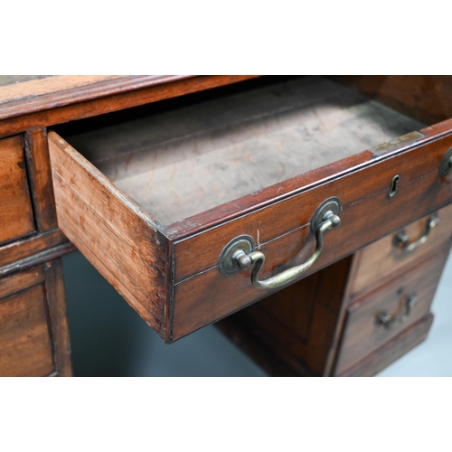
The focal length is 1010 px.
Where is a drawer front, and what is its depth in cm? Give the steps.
Pixel: (389, 311)
Endpoints: (334, 371), (447, 250)
Size in pixels = √((447 - 334)² + (371 - 250)²) = 166 px
Actual size ≈ 21.0 cm
Distance from the camera = focal length · actual size / size in pixels = 1010 · 21.0 / 166 = 127.8 cm
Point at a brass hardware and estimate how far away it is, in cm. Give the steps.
Pixel: (258, 258)
Endpoints: (225, 275), (340, 220)
Size in pixels = √((340 - 225)² + (275 - 220)²) = 127 px
Actual size ≈ 11.2 cm
Distance from the camera = focal length · actual size / size in pixels = 1010 · 11.2 / 127 = 89.1 cm
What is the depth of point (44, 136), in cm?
92.5
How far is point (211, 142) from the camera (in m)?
1.085
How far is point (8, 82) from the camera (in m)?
0.932
